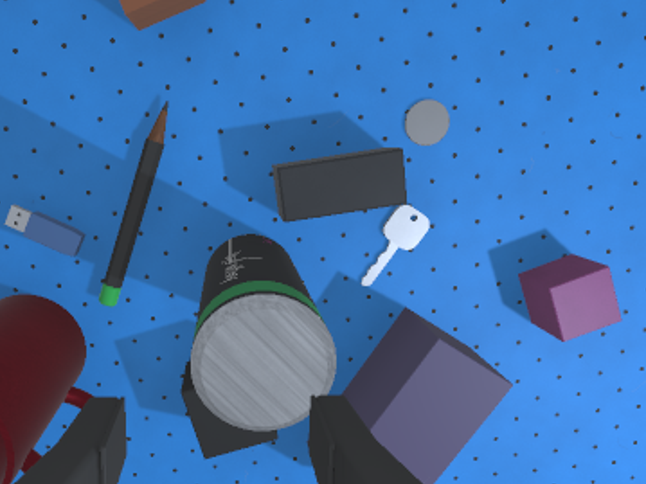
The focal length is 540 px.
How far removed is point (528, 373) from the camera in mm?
360

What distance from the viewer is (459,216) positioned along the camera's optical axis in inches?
13.10

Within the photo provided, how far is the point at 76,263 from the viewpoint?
298mm

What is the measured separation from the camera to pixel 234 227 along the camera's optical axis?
1.019 feet

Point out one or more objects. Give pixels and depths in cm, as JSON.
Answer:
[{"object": "key", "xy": [398, 236], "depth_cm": 32.5}, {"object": "block", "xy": [340, 184], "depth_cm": 28.2}, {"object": "USB stick", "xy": [45, 231], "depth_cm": 28.2}, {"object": "can", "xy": [260, 337], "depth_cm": 18.5}, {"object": "pencil", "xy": [134, 211], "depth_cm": 28.9}]

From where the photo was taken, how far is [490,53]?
31.8cm

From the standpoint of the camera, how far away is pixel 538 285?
0.32 m

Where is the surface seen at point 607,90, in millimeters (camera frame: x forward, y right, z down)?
(334, 154, -82)

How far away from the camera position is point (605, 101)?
335 mm

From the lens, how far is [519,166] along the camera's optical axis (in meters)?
0.33
